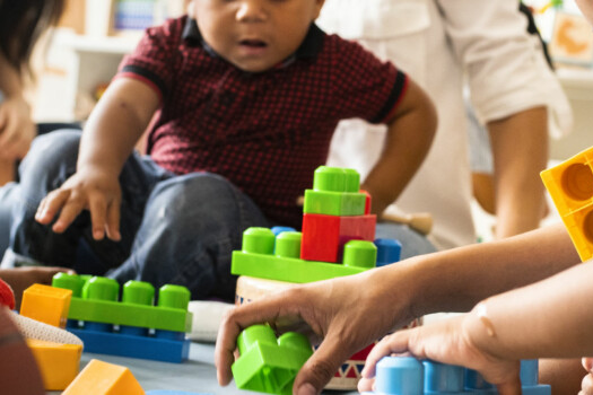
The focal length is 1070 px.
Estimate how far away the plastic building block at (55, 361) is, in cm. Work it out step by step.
Edge pixels: (28, 346), (82, 346)
Real size ≈ 5.0 cm
Size in pixels = 82 - 28 = 54 px
Distance from the camera = focal length × real size / size in pixels = 1070 × 5.0 / 54 = 99.1 cm
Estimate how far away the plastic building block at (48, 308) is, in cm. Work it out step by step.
Edge pixels: (21, 299), (69, 309)
Real size ≈ 5.2 cm
Size in pixels = √((69 - 21)² + (309 - 299)²) = 49 px
Distance from the camera = focal length × real size / size in pixels = 1070 × 5.2 / 49 = 113.6 cm
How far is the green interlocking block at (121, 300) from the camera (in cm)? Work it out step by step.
Edge pixels: (51, 284), (189, 300)
Real size ≈ 16.2 cm
Size in pixels = √((189 - 51)² + (300 - 284)²) = 139 px
Distance from the camera = focal length × real size / size in pixels = 1070 × 16.2 / 139 = 124.7 cm
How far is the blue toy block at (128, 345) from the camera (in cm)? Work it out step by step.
Edge pixels: (67, 329), (189, 343)
Real size ≈ 14.2 cm
Size in pixels = √((189 - 67)² + (343 - 329)²) = 123 px
Distance from the camera = focal length × real size / size in pixels = 1070 × 14.2 / 123 = 123.5 cm
